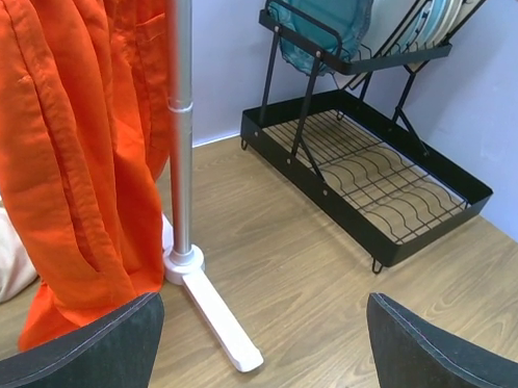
If you want to line up with the orange garment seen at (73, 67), is it a left or a right move? Use a full sentence.
Answer:
Relative to the end effector, the orange garment falls on the left.
